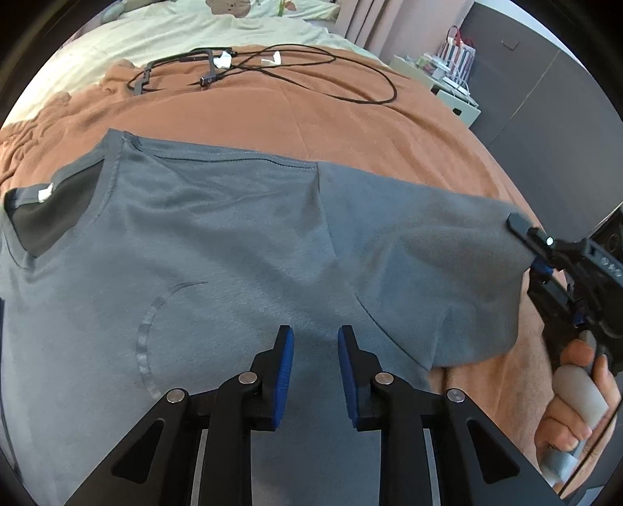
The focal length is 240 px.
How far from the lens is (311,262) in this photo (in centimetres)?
15.8

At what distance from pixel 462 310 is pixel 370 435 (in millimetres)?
112

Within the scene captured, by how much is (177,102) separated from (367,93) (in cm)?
24.4

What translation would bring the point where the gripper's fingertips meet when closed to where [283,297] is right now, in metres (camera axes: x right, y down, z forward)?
(-0.018, -0.018, 0.015)

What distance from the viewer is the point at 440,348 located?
142mm

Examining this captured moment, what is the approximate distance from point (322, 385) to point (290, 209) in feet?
0.403

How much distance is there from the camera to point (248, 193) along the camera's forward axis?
174 mm

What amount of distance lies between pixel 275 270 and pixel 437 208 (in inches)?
6.31

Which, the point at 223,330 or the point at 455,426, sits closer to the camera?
the point at 455,426

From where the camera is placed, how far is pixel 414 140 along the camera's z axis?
0.251 m

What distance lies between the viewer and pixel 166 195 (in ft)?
0.520

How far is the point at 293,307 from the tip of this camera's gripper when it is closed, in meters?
0.022

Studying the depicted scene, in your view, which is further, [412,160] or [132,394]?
[412,160]

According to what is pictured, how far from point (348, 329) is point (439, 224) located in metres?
0.139

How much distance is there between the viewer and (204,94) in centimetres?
19.7

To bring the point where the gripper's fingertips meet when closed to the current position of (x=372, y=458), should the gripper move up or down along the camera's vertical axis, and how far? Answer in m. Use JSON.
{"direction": "down", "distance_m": 0.081}

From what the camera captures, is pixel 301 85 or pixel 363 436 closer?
pixel 363 436

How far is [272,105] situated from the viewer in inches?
8.30

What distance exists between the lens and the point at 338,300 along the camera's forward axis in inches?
5.85

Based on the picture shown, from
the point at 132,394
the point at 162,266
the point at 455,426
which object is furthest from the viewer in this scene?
the point at 162,266

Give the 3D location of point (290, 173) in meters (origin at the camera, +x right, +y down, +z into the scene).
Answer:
(-0.019, -0.080, 0.188)

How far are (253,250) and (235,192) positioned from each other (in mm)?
54

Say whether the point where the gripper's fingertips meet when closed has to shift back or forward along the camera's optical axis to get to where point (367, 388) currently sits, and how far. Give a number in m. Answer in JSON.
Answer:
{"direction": "back", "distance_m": 0.056}

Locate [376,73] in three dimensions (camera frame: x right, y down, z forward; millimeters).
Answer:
(115, -355, 312)

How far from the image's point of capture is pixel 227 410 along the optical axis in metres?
0.061

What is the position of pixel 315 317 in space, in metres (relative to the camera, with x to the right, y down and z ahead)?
(0.002, 0.029, 0.143)

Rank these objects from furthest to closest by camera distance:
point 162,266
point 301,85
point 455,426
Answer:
1. point 301,85
2. point 162,266
3. point 455,426
